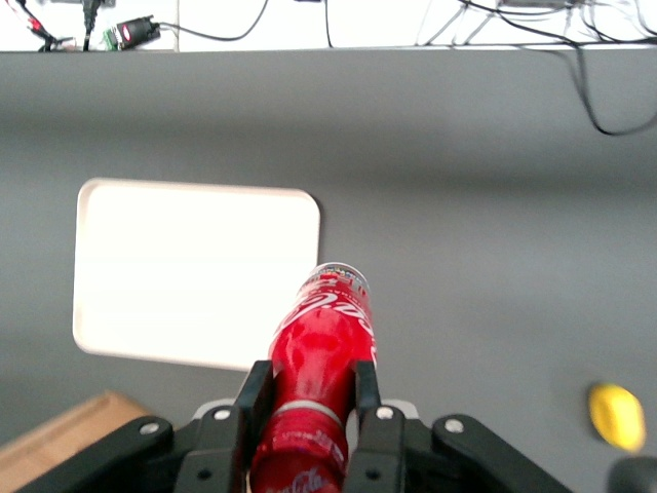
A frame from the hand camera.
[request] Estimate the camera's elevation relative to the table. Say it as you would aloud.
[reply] fifty-seven centimetres
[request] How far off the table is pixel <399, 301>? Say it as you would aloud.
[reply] zero centimetres
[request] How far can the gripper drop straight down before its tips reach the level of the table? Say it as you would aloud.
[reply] forty-two centimetres
